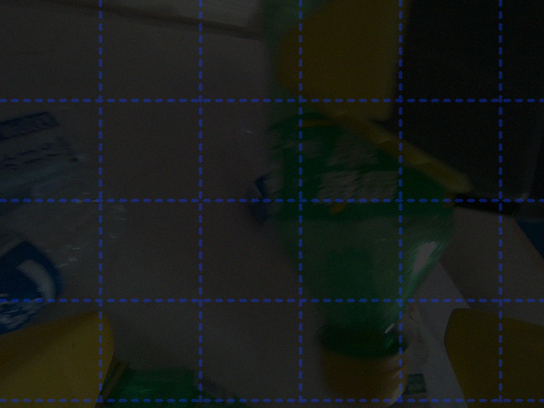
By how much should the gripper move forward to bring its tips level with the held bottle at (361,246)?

1.3 cm

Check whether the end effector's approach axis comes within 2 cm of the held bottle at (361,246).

No

